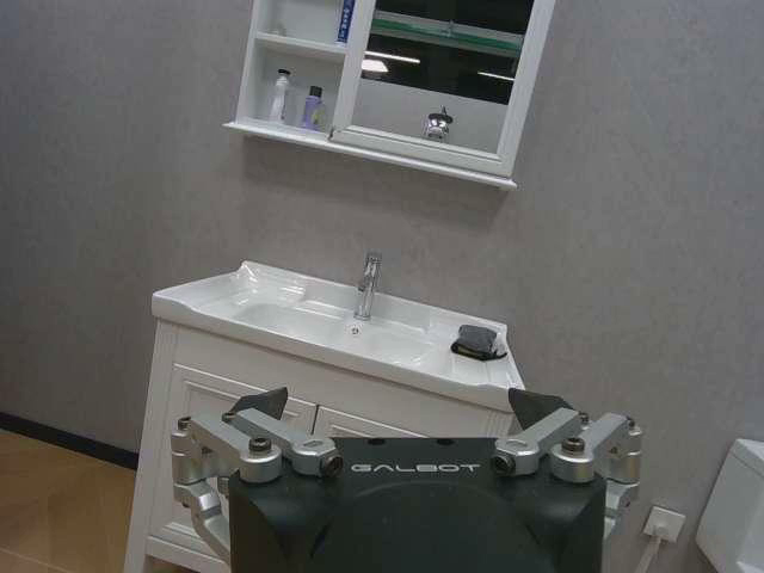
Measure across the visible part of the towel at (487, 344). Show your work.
Physical span ≈ 12.8 cm
Endpoints: (457, 336), (506, 350)
Span in the image = √((506 - 457)² + (350 - 336)²) = 51 px
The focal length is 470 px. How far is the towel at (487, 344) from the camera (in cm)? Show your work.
Depth = focal length · physical span / span in the image = 470 · 12.8 / 51 = 118.0 cm
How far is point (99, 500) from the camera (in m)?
1.509
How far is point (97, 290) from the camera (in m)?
1.539
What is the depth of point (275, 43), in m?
1.245
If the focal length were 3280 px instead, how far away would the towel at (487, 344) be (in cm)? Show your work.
Depth = focal length · physical span / span in the image = 3280 · 12.8 / 51 = 823.2 cm
